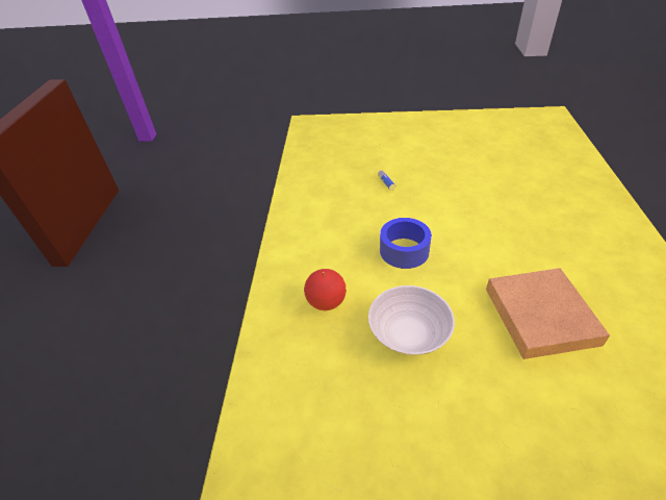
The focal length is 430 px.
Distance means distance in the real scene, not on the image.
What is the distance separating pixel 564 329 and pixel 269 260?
55.5 cm

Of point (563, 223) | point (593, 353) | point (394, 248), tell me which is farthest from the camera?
point (563, 223)

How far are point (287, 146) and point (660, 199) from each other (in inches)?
74.94

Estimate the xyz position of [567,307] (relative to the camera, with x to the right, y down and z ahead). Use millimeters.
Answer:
(396, 97, 733)

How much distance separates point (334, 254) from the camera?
904mm

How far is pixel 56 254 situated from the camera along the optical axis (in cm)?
193.1

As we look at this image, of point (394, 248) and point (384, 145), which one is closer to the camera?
point (394, 248)

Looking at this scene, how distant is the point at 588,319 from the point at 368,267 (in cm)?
39.0

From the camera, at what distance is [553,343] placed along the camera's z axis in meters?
0.686

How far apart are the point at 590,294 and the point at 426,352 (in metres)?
0.354

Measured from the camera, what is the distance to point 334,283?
75.8cm

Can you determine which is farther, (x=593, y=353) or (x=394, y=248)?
(x=394, y=248)

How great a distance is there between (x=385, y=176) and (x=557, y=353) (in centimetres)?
55.2

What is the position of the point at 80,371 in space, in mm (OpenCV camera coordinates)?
(-919, 442, 1584)

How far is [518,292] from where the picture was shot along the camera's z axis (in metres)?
0.763

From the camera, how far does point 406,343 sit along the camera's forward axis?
734 millimetres

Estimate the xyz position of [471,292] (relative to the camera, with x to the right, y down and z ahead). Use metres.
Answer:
(0.259, 0.079, 0.810)

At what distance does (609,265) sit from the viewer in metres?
0.839

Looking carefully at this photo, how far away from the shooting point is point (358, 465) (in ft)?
1.972

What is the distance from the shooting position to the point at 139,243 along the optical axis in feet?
6.820

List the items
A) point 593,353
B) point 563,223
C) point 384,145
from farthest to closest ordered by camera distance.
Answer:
point 384,145, point 563,223, point 593,353

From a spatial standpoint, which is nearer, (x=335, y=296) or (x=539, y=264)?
(x=335, y=296)

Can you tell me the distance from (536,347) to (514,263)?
219mm
